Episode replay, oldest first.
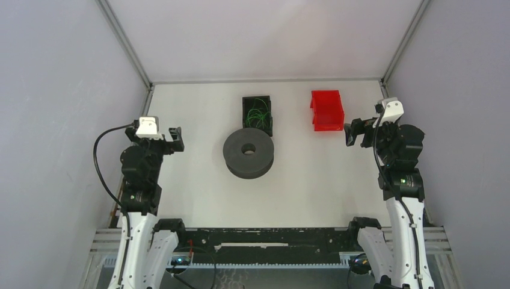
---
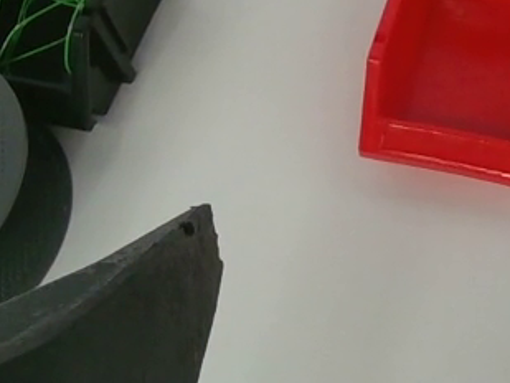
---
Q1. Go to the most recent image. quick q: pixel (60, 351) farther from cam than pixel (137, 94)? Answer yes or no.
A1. No

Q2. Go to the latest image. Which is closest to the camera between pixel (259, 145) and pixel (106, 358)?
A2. pixel (106, 358)

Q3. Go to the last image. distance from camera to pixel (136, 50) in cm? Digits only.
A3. 56.1

